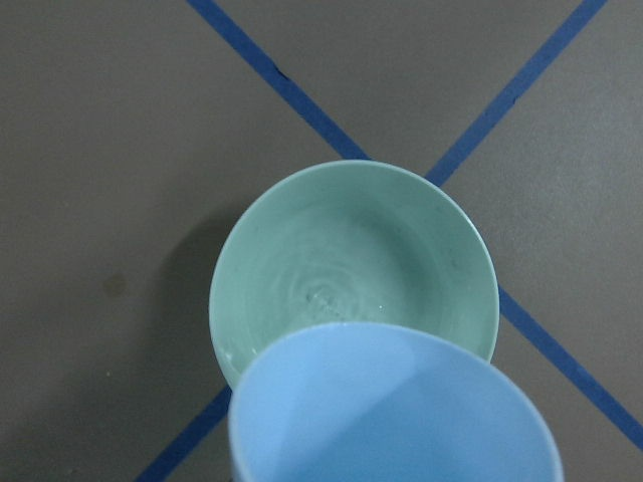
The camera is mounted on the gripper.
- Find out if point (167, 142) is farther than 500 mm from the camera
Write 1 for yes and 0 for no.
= 0
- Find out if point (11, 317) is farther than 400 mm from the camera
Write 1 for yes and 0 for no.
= 0
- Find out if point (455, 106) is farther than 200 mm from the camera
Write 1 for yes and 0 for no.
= 1
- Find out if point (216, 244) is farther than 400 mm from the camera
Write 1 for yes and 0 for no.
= 0
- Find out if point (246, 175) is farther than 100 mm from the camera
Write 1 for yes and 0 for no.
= 1
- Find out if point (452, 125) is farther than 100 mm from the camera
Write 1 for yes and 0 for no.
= 1
